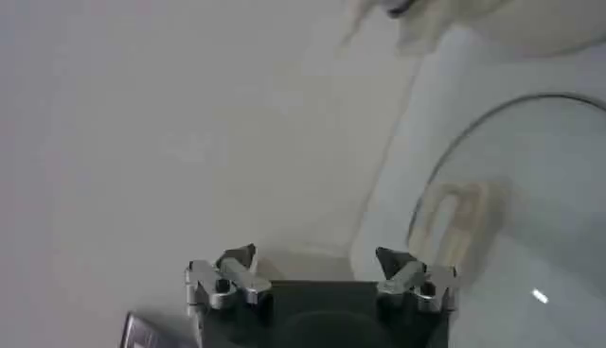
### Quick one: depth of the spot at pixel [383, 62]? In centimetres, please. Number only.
58.8

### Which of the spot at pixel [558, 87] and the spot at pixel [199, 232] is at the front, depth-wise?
spot at pixel [558, 87]

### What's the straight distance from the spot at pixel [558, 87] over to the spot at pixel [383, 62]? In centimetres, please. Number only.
35.9

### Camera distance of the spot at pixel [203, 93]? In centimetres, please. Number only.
60.1

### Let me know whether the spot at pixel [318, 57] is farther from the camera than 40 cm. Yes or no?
yes

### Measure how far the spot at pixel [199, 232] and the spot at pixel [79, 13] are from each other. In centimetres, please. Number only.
46.4

